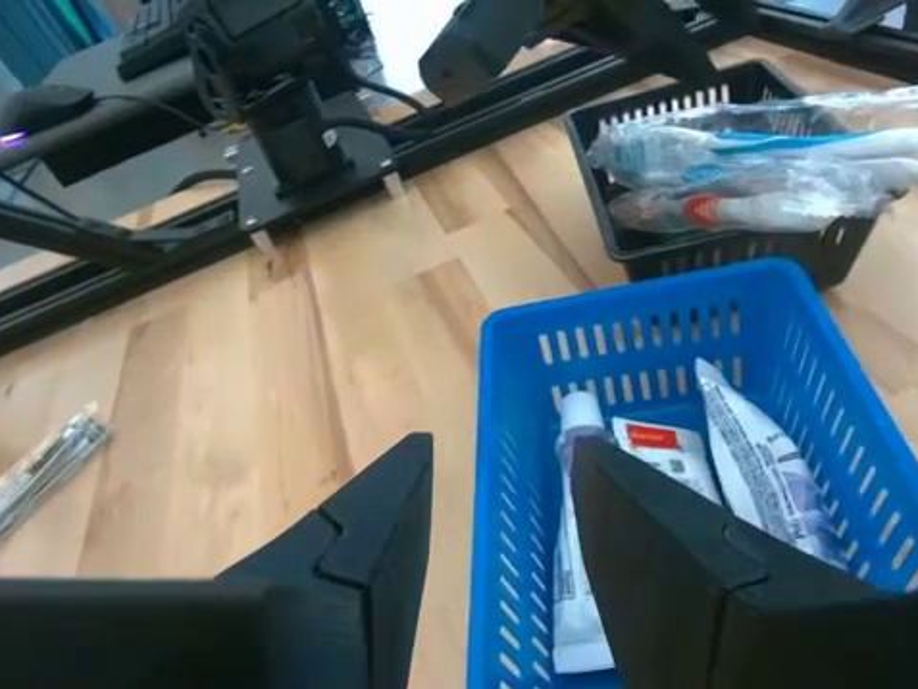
### If I want the fingers aimed exactly at the black basket located at [713, 229], how do I shift them without going forward, in cm? Digits only. Positive means right and down.
(10.0, -1.0)

### You're trying to reach the blue bin located at [653, 306]. Move left or right?
right

### Going 5 cm along the direction the fingers point: short of the blue bin located at [653, 306] still?
Yes

### Range to the black basket located at [713, 229], in cm? Digits only.
26.7

